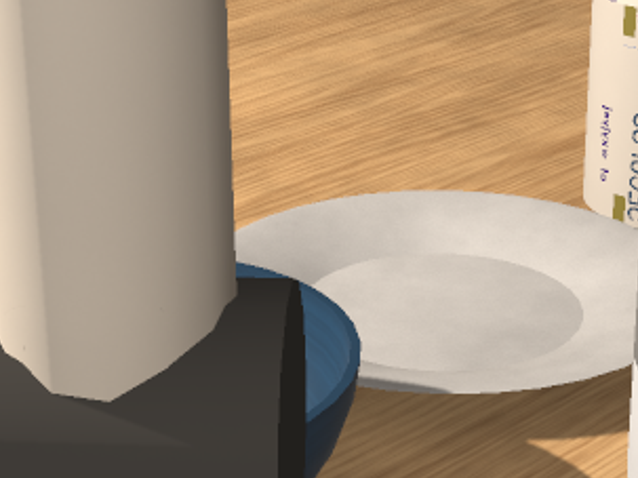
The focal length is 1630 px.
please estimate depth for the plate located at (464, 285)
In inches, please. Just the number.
25.0
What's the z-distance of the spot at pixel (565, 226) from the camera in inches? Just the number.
26.2
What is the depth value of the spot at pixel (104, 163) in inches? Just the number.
10.8
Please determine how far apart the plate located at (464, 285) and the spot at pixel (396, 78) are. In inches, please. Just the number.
11.5
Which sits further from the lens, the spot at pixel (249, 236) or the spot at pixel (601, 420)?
spot at pixel (249, 236)
